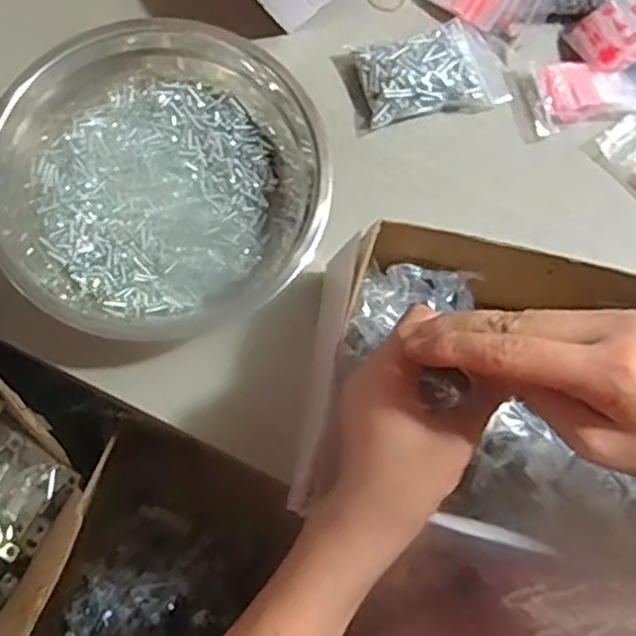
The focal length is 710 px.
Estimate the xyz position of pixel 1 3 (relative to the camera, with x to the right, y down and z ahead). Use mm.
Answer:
(-290, -287, 603)

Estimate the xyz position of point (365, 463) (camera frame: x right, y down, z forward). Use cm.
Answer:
(2.2, 7.7, 39.1)

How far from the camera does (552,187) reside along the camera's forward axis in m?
0.624

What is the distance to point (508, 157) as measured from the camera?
624mm

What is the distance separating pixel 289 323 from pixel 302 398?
57 mm

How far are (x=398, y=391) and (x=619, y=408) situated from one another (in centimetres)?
10.7

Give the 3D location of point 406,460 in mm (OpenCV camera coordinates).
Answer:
(43, 74, 387)

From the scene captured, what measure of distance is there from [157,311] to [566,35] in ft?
1.405

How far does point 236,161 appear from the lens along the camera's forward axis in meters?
0.564

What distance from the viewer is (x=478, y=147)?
2.038 ft

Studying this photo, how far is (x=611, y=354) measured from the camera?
1.076 ft

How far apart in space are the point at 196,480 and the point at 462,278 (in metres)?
0.411

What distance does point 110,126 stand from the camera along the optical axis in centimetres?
55.1

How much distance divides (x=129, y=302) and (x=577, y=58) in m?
0.434

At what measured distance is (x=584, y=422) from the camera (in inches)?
13.59

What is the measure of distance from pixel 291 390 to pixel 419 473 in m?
0.179

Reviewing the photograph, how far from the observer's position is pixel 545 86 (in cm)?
61.6

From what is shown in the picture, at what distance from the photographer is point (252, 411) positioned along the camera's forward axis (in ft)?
1.772
